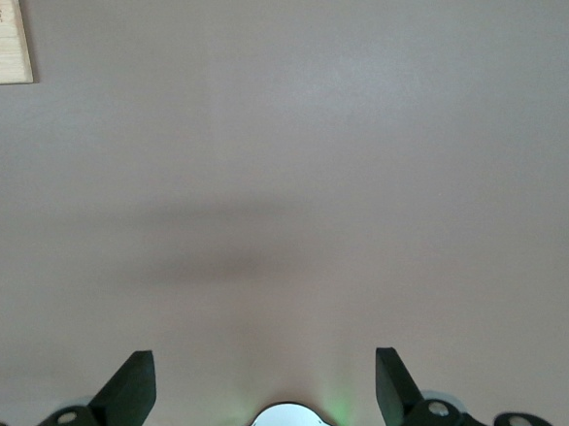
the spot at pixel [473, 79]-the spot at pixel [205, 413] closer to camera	spot at pixel [473, 79]
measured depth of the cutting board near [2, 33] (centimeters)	57.3
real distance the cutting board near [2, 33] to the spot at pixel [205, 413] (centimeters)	73.0
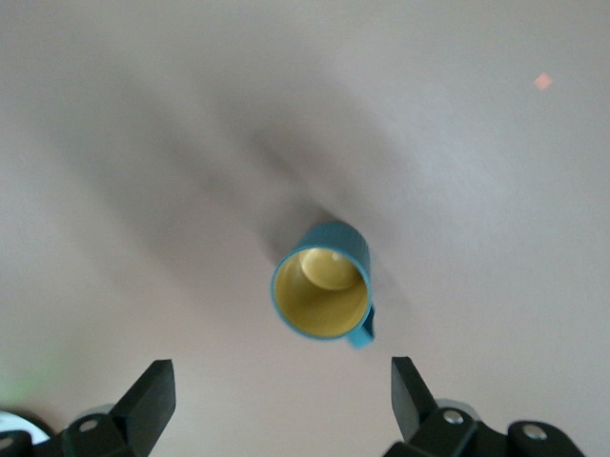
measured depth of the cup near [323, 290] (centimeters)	37.3
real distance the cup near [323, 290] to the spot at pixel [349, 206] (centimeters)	8.9
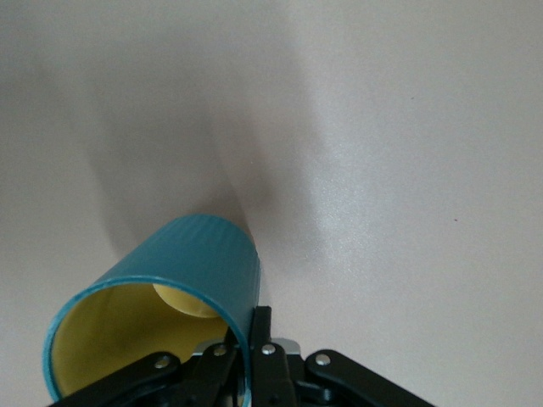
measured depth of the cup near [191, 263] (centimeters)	13.0
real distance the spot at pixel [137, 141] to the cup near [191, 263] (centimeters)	10.6
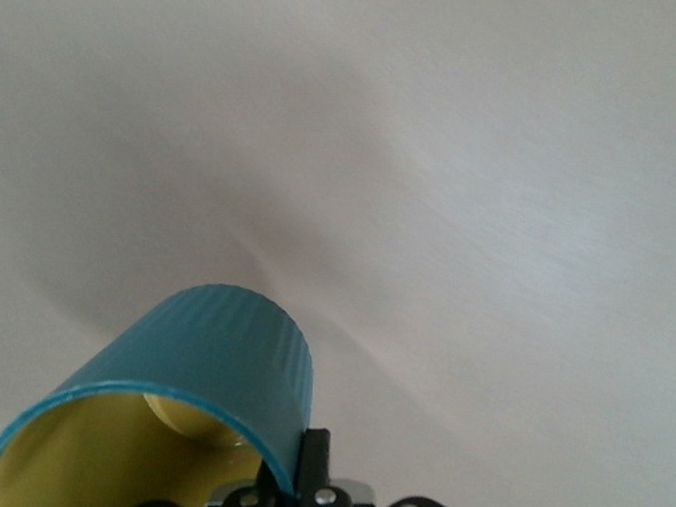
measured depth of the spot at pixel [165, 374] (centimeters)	11.5
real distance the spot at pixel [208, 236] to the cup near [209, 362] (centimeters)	12.9
